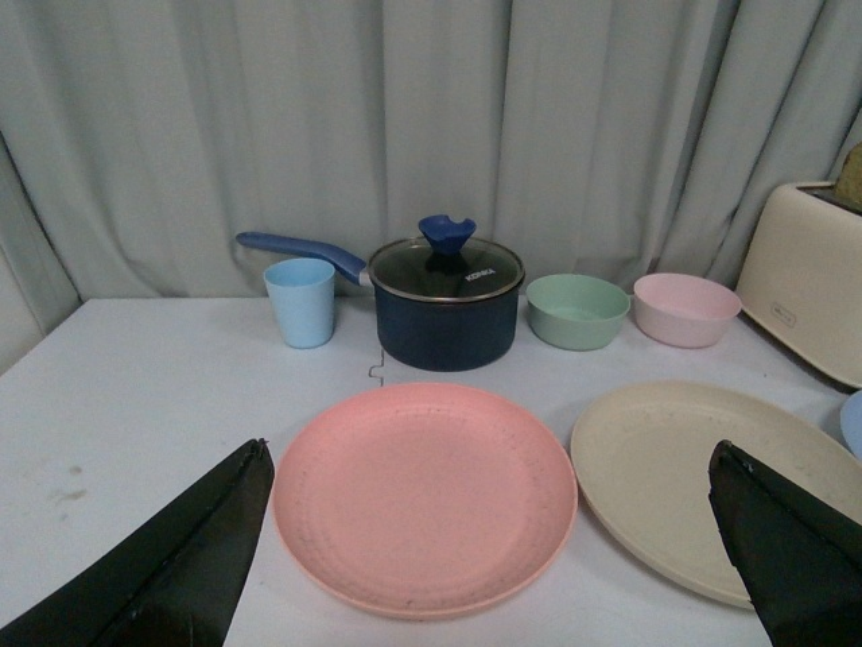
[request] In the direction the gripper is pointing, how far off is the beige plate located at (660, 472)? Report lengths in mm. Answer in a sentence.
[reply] Ignoring sideways offset, the beige plate located at (660, 472) is ahead of the fingertips along the gripper's pointing direction by 241 mm.
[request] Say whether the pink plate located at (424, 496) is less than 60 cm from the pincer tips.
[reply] yes
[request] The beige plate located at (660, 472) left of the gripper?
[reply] no
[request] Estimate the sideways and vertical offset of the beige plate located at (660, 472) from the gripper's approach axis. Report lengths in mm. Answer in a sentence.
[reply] Move the gripper 178 mm to the right and 247 mm down.
